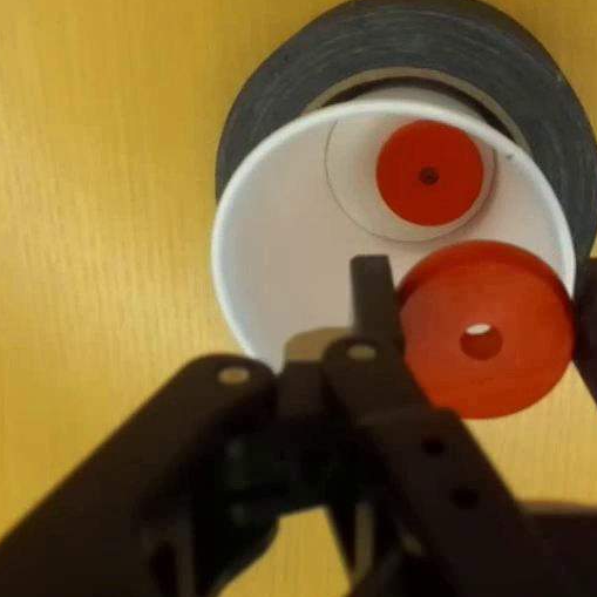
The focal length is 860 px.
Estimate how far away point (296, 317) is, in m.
0.235
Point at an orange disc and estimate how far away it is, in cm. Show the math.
Location: (428, 168)
Edges: (377, 156), (480, 191)
Apparent span = sqrt((480 - 377)**2 + (191 - 156)**2) = 109 px
True span ~ 3.4 cm
Distance from the camera = focal length * true span / apparent span = 860 * 3.4 / 109 = 26.8 cm
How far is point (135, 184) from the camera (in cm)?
33.4
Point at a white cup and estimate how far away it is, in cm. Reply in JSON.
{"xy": [304, 217], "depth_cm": 25.4}
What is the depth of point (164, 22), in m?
0.312
